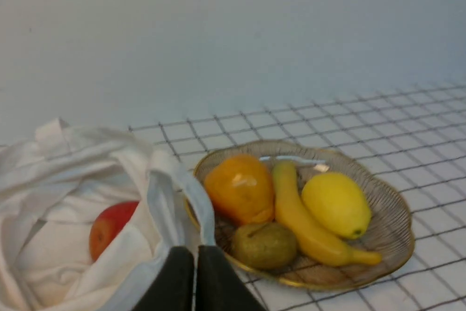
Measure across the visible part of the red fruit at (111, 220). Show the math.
Real span ≈ 5.7 cm
Opposite edges: (89, 247), (128, 201)
Apparent span = √((128 - 89)² + (247 - 201)²) = 60 px
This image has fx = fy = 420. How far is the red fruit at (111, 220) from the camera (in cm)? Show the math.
Depth = focal length × real span / apparent span = 420 × 5.7 / 60 = 39.9 cm
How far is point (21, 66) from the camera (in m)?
0.531
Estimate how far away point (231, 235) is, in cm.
45.2
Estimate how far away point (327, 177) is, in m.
0.481
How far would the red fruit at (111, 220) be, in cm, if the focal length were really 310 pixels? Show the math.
Depth = focal length × real span / apparent span = 310 × 5.7 / 60 = 29.4 cm
